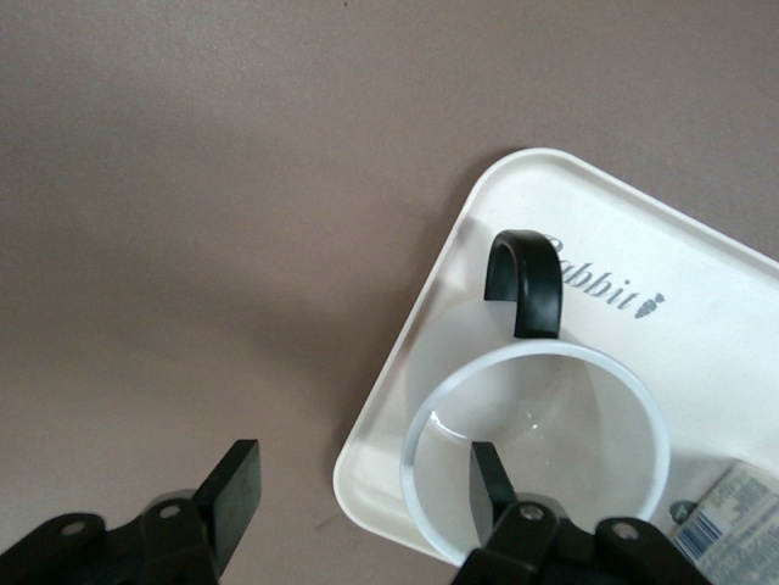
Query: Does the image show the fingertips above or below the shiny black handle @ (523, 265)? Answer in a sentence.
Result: In the image, the fingertips are below the shiny black handle @ (523, 265).
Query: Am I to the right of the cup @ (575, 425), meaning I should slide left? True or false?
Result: False.
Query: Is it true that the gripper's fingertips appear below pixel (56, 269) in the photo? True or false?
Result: True.
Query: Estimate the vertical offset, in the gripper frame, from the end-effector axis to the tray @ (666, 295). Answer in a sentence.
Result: The TCP, moving up or down in gripper coordinates to center on the tray @ (666, 295), needs to go 0.056 meters up.
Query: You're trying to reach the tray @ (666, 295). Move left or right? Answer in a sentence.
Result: To center on the tray @ (666, 295), the arm must translate right.
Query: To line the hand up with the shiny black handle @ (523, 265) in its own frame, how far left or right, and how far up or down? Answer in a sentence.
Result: The in-plane displacement from the gripper axis to the shiny black handle @ (523, 265) amounts to 0.055 meters right and 0.073 meters up.
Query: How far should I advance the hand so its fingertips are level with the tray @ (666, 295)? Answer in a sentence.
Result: Counting only the direction the gripper points, the tray @ (666, 295) is ahead of the jaw tips by 0.081 meters.
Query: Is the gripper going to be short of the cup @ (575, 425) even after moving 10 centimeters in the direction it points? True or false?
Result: False.
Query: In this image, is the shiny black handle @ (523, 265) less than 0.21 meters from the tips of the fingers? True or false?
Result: True.
